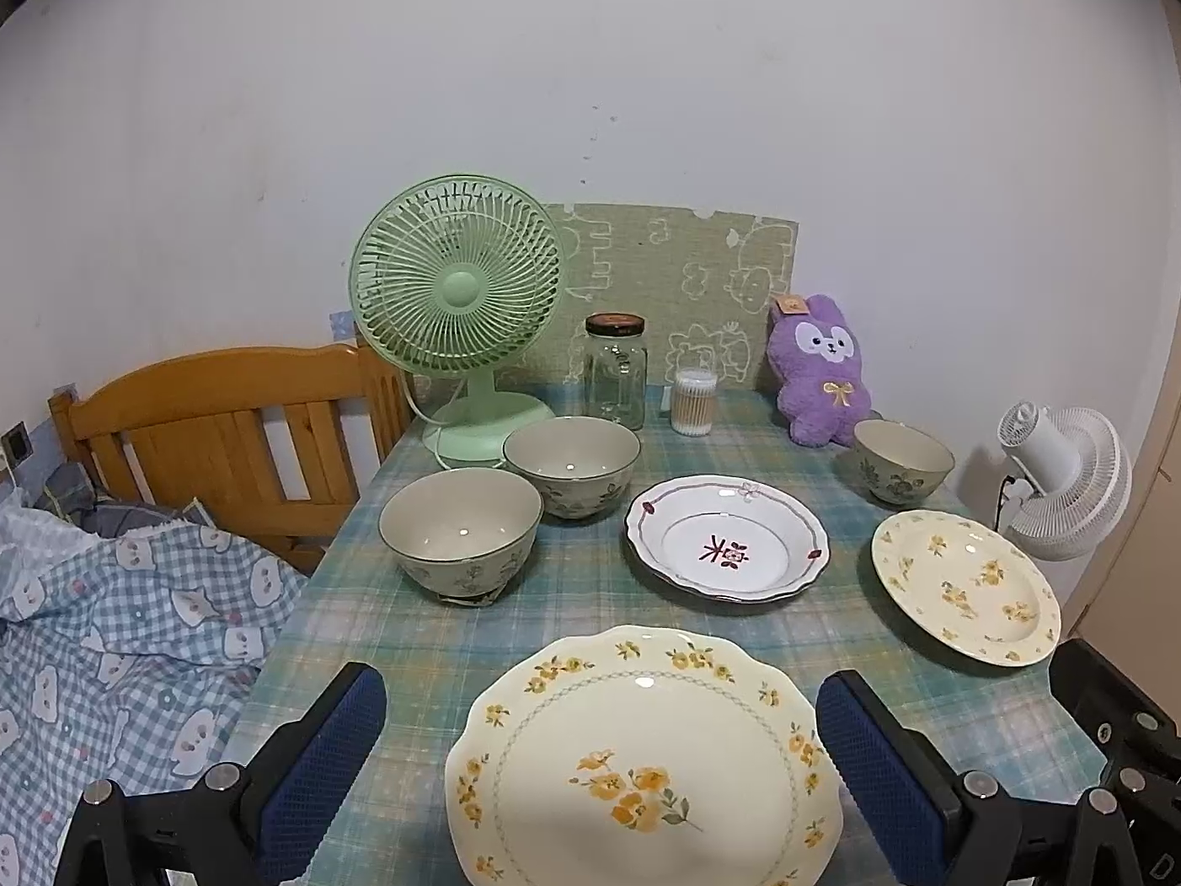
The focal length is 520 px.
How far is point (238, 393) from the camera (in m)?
0.697
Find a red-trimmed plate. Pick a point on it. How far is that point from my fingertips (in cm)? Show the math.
Where the fingertips would meet: at (597, 652), depth ≈ 13.1 cm
Red-trimmed plate: at (730, 539), depth ≈ 46.0 cm
Forward = object depth - fingertip depth = 46.0 - 13.1 = 32.9 cm
Right of the fingertips ≈ 12.0 cm
Down from the fingertips ≈ -1.4 cm
Distance = sqrt(forward^2 + right^2 + down^2) = sqrt(32.9^2 + 12.0^2 + (-1.4)^2) = 35.0 cm
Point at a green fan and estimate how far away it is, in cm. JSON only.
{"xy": [455, 273], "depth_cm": 42.6}
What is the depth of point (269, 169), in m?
0.521
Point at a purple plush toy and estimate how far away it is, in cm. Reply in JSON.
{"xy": [810, 349], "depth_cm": 61.4}
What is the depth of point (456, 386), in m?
0.748
